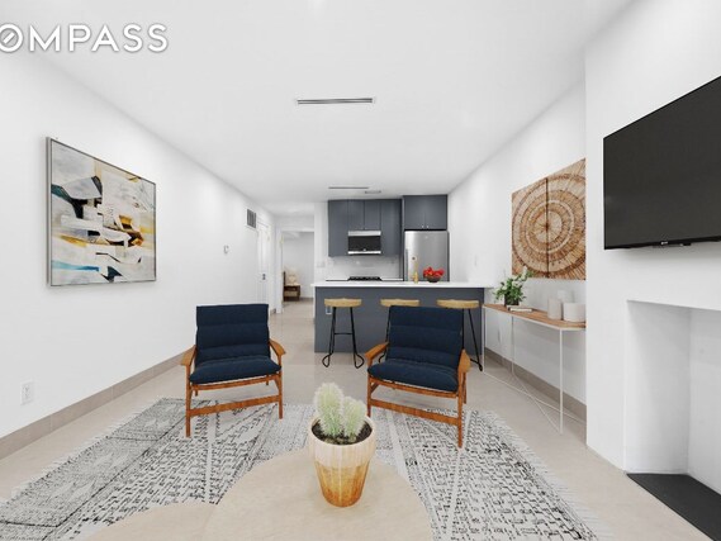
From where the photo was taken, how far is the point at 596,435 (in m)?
2.42

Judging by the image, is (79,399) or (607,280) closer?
(607,280)

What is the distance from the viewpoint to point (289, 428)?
268cm

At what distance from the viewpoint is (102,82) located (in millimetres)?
2837

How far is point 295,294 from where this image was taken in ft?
41.1

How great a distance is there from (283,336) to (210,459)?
4.10m

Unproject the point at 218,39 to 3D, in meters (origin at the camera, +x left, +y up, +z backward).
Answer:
(0.98, 1.59, -2.34)

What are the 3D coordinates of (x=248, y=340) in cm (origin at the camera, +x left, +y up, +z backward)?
(104, -65, -317)

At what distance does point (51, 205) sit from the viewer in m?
2.50

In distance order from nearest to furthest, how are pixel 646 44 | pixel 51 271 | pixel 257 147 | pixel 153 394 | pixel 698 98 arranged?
pixel 698 98 → pixel 646 44 → pixel 51 271 → pixel 153 394 → pixel 257 147

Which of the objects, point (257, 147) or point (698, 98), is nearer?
point (698, 98)

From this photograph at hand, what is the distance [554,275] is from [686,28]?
196 centimetres

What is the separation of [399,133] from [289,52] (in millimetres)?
1792

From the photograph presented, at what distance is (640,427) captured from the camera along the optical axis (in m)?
2.20

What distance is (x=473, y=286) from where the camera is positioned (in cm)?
477

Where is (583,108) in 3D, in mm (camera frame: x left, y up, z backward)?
(-1830, 1338, -2948)

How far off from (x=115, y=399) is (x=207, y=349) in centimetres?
111

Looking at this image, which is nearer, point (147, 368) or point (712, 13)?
point (712, 13)

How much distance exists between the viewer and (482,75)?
9.37 feet

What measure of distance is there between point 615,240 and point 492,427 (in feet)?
5.30

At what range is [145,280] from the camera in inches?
142

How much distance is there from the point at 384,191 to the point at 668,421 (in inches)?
215

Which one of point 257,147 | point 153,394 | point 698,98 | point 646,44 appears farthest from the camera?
point 257,147
